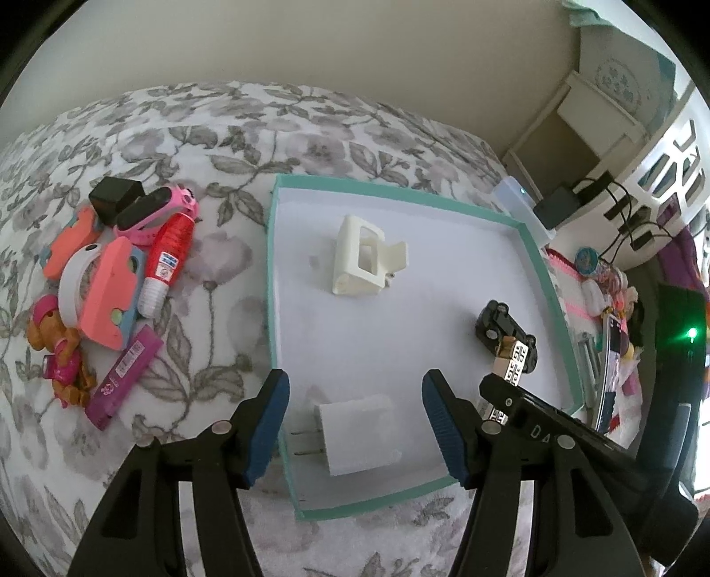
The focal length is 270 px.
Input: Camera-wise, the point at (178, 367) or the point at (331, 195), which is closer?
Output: The point at (178, 367).
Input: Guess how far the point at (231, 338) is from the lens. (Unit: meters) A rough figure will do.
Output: About 0.16 m.
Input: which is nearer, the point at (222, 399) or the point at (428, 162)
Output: The point at (222, 399).
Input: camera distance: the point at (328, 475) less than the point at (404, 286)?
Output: Yes.
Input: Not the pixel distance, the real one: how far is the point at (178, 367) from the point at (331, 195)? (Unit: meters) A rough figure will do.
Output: About 0.17 m.
